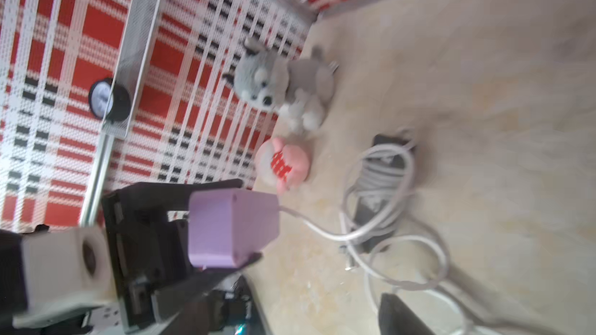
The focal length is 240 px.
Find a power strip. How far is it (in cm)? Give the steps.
Location: (231, 226)
Endpoints: (233, 188), (233, 267)
Size in the image = 267 - 188 = 79 px
Physical size ~ 5.1 cm
Depth = focal length * physical size / size in the image = 240 * 5.1 / 79 = 15.5 cm
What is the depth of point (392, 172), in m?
0.313
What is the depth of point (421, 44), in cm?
39.6
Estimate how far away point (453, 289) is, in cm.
28.0
